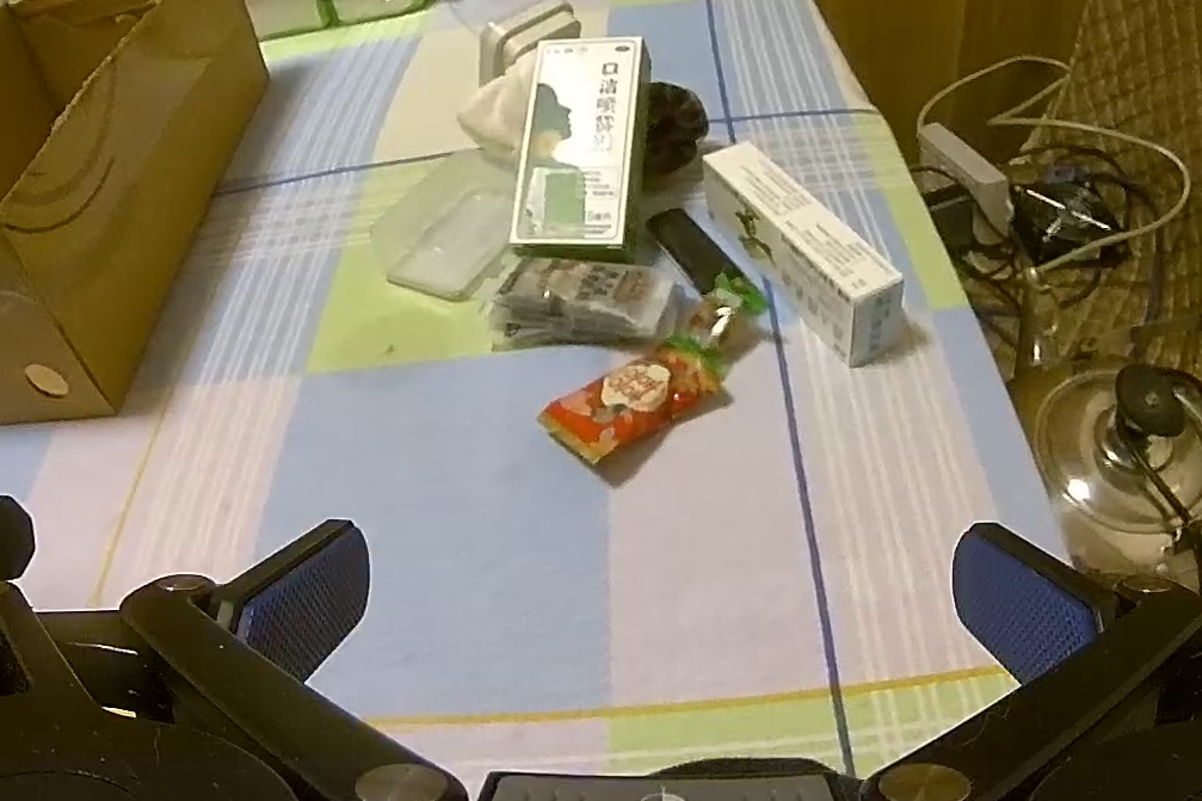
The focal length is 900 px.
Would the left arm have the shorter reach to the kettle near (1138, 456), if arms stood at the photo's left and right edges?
No
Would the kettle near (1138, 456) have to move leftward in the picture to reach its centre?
Yes
